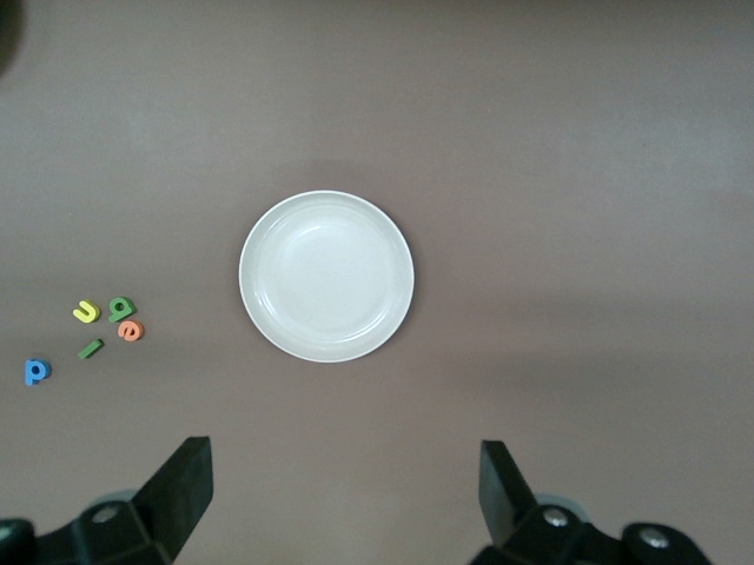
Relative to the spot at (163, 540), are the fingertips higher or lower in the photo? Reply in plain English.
In the photo, the fingertips appear higher than the spot at (163, 540).

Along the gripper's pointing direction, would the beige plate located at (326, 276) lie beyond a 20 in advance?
no

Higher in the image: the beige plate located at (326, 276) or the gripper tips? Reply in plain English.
The beige plate located at (326, 276) is higher in the image.

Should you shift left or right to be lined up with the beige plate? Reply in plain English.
That's left.

